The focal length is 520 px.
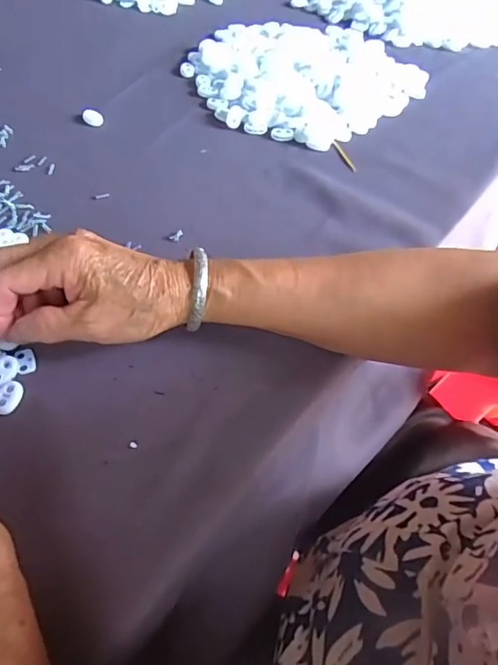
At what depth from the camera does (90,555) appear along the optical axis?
0.27m

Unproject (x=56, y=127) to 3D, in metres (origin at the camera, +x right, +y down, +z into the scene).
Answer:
(-0.188, -0.200, 0.495)

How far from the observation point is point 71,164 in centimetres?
45.7

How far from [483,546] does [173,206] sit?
331 millimetres

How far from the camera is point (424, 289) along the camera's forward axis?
33.2 cm

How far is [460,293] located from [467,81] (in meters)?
0.40

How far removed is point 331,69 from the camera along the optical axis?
0.57 metres

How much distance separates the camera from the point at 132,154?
47.3 centimetres

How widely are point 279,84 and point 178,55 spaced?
14.0cm

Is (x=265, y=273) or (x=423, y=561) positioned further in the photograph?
(x=265, y=273)

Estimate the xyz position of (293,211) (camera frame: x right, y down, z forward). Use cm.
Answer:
(3.8, -10.4, 45.2)

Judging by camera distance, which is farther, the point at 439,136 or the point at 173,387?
the point at 439,136

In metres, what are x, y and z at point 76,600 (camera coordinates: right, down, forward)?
(-0.088, 0.136, 0.260)

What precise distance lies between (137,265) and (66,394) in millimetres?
95

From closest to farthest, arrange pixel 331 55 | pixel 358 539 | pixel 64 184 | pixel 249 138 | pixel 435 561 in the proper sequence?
pixel 435 561
pixel 358 539
pixel 64 184
pixel 249 138
pixel 331 55

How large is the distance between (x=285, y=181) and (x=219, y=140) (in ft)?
0.28

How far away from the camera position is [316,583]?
0.33 metres

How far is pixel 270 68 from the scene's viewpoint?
56.1 cm

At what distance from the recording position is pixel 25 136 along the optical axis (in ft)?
1.57

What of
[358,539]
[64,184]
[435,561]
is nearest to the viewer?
[435,561]

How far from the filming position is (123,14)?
656 millimetres

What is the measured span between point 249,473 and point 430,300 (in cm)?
15.4

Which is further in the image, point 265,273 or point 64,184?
point 64,184
